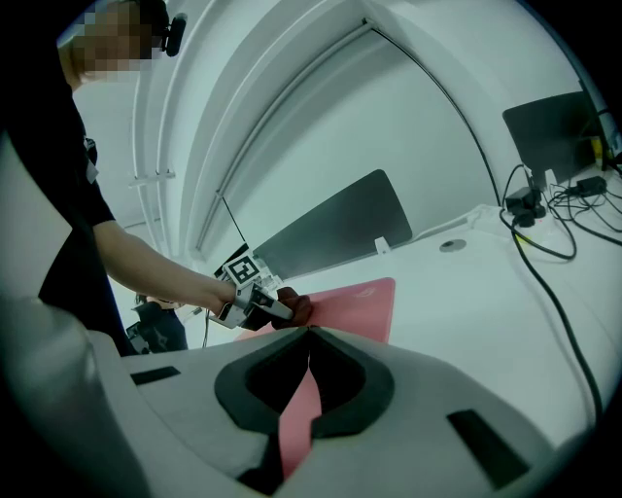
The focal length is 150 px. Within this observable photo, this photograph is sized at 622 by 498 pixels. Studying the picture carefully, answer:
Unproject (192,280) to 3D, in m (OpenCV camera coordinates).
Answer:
(-0.233, 0.059, 0.242)

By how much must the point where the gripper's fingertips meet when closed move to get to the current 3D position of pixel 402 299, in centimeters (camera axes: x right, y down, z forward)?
(17.3, 3.4, 12.8)

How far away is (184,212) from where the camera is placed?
1.501 metres

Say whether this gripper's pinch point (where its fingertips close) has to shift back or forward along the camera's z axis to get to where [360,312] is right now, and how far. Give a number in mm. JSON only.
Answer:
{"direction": "forward", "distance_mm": 159}

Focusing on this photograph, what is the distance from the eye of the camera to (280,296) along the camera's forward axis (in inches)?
14.20

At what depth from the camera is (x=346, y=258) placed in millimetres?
554

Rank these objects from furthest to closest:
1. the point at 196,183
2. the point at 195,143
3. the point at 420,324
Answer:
the point at 196,183 → the point at 195,143 → the point at 420,324

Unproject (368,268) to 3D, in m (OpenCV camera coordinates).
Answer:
(0.173, 0.054, 0.423)

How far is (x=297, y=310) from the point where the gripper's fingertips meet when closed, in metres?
0.250

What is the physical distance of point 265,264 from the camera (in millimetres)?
814

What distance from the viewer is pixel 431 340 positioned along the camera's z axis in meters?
0.134

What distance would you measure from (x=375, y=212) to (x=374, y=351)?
43.9 cm

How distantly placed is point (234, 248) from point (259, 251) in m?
0.955

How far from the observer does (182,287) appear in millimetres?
224

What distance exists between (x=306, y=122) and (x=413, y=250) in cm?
82.3

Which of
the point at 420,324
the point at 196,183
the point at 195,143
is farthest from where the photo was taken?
the point at 196,183

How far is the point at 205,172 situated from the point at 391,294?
1.511 metres

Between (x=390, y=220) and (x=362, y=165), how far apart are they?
0.370m

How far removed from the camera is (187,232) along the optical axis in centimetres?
193.3

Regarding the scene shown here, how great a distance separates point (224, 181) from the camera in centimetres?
119.1

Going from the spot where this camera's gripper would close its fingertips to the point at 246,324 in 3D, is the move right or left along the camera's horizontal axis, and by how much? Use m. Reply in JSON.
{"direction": "left", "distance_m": 0.145}

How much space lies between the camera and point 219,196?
1320 mm

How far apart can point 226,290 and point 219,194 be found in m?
1.429

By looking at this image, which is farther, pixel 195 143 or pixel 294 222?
pixel 195 143

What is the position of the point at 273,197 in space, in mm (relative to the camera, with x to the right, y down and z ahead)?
(-265, -374, 987)

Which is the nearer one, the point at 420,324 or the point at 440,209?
the point at 420,324

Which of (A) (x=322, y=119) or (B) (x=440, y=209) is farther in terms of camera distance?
(A) (x=322, y=119)
